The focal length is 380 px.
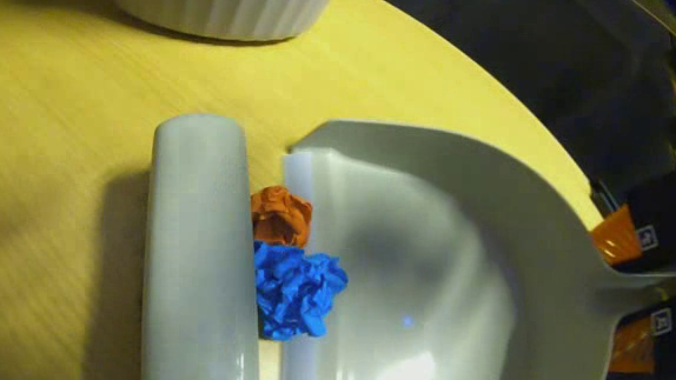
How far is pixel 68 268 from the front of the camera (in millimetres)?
134

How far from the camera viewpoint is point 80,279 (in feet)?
0.441

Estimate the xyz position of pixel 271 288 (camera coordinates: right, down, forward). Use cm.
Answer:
(-2.6, 4.5, 14.6)

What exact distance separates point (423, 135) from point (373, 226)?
2.67 inches

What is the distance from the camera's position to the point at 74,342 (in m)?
0.118

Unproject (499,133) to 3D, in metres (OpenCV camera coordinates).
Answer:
(0.181, -0.076, 0.383)

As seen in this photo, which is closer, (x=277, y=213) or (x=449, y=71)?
(x=277, y=213)

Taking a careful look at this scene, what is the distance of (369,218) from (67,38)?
0.258 meters

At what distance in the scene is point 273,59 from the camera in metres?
0.282

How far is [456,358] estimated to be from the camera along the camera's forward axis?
199 millimetres

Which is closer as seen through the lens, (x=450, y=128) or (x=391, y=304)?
(x=391, y=304)

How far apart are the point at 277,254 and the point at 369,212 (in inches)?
3.21

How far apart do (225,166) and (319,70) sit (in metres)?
0.191

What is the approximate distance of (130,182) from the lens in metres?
0.172

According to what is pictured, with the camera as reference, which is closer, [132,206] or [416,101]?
[132,206]

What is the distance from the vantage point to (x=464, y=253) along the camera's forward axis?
0.232 metres

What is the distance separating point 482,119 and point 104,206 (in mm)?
366

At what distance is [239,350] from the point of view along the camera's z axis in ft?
0.331

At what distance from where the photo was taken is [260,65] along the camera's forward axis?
0.271 meters

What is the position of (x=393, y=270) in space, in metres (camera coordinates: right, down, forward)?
(0.033, 0.049, 0.209)

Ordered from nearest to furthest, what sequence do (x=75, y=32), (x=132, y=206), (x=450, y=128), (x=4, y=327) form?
(x=4, y=327) < (x=132, y=206) < (x=75, y=32) < (x=450, y=128)

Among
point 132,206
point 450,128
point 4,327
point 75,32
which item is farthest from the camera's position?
point 450,128

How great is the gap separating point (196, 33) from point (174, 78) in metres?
0.062
